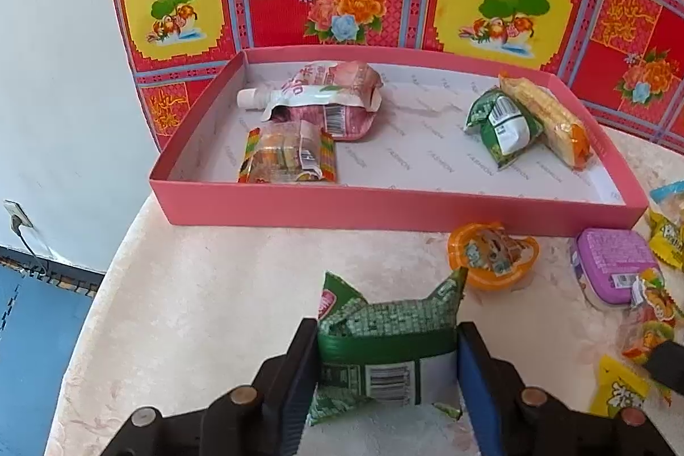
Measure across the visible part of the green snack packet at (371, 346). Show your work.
Physical span ~ 4.4 cm
Opposite edges: (319, 348), (456, 343)
Apparent span = sqrt((456 - 319)**2 + (348 - 343)**2) = 137 px
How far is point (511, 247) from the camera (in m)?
0.154
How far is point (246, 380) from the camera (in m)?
0.122
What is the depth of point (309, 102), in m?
0.195
